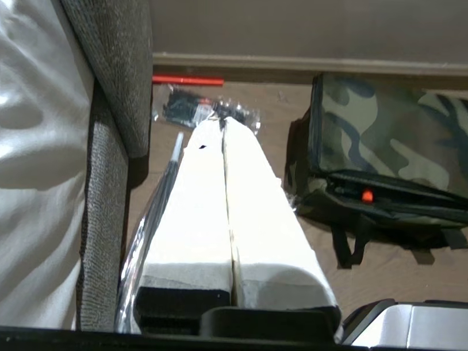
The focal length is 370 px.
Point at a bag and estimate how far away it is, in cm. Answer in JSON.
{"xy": [400, 174], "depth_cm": 59.4}
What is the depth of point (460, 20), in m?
0.684
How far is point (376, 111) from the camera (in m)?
0.627
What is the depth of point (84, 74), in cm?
40.3
